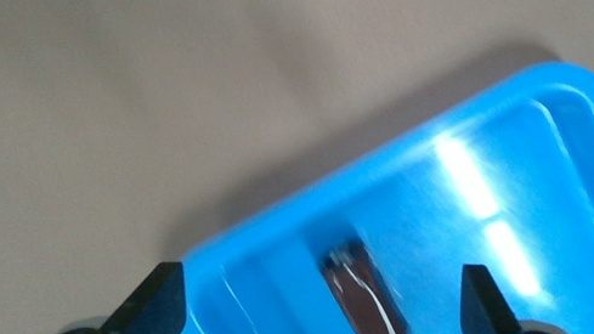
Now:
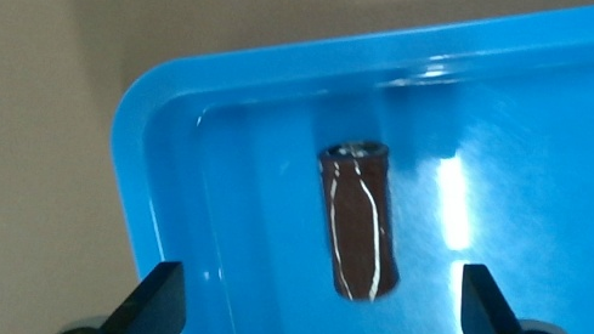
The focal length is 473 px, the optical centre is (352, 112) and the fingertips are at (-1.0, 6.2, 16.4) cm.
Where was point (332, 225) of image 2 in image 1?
[347, 313]
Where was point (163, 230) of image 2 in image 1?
out of view
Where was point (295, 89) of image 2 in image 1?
[286, 231]
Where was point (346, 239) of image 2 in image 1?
[361, 320]
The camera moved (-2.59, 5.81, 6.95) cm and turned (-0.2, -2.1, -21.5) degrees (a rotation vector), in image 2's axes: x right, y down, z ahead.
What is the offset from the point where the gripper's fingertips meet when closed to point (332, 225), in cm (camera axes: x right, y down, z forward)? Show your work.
Match in image 1: (347, 313)
Lens distortion: small
Corrected for the turn = (347, 313) rotated by (0.2, 2.1, 21.5) degrees = (291, 298)
Disparity in y = 298 − 225 = 73 px
Pixels from centre = 298 − 112 = 186 px
Depth = (focal length × move down − pixels from centre × move ahead) / disparity = (473 × 5.81 − 186 × 6.95) / 73 = (2748.13 − 1292.7) / 73 = 1455.43 / 73 = 19.9 cm
Right of the camera = (x − centre x) × depth / focal length = (332 − 352) × 19.9 / 473 = -0.8 cm
Down from the camera = (y − centre y) × depth / focal length = (225 − 112) × 19.9 / 473 = 4.8 cm
Offset = (right, down, depth) − fingertips = (-0.8, 4.8, 19.9) − (-1.0, 6.2, 16.4) = (0.2, -1.4, 3.5) cm
Would closing now pinch that exact spot? no
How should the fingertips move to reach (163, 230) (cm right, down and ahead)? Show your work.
Match in image 1: out of view, so can't triangulate
Depth ≈ 19.4 cm
Right of the camera = (x − centre x) × depth / focal length = (163 − 352) × 19.4 / 473 = -7.8 cm
Down from the camera = (y − centre y) × depth / focal length = (230 − 112) × 19.4 / 473 = 4.8 cm
Offset = (right, down, depth) − fingertips = (-7.8, 4.8, 19.4) − (-1.0, 6.2, 16.4) = (-6.8, -1.4, 3.0) cm
Would closing now pinch that exact spot? no
